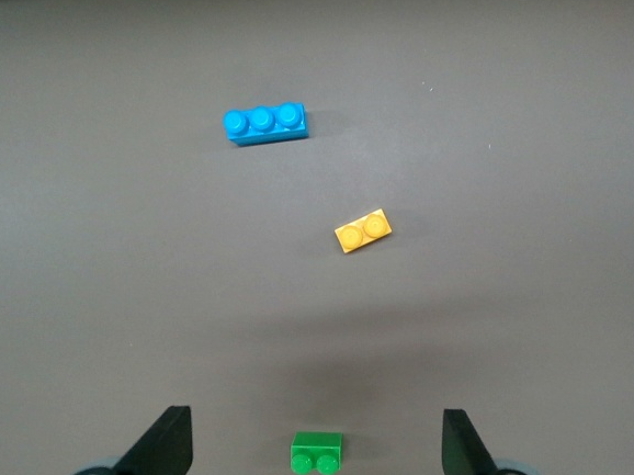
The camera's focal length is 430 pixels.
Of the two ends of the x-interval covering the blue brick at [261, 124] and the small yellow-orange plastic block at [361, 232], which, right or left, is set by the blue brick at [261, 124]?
left

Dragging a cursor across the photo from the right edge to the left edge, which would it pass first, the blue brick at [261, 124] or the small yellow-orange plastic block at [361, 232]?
the small yellow-orange plastic block

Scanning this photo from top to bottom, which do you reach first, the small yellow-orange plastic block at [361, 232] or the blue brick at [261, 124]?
the blue brick

